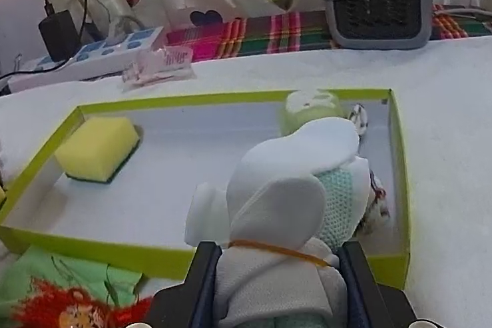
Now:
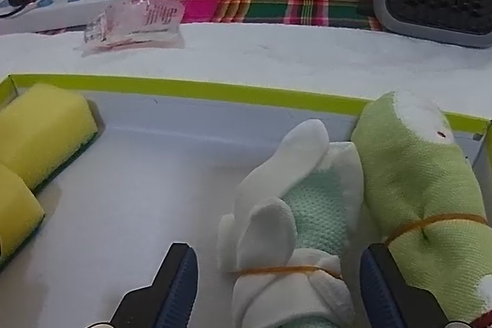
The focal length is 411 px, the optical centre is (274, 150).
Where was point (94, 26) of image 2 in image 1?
[128, 70]
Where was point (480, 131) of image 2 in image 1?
[384, 97]
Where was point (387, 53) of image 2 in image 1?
[339, 63]
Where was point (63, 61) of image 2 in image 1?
[109, 97]
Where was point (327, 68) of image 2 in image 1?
[295, 79]
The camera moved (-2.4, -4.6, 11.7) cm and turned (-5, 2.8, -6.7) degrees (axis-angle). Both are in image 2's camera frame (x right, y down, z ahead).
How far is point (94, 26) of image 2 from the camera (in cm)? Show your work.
Same point in image 1: (128, 70)
Lens distortion: too large to triangulate
Estimated depth ≈ 30.6 cm
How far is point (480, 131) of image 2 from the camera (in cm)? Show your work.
Same point in image 1: (384, 97)
Lens distortion: too large to triangulate
Estimated depth ≈ 17.5 cm
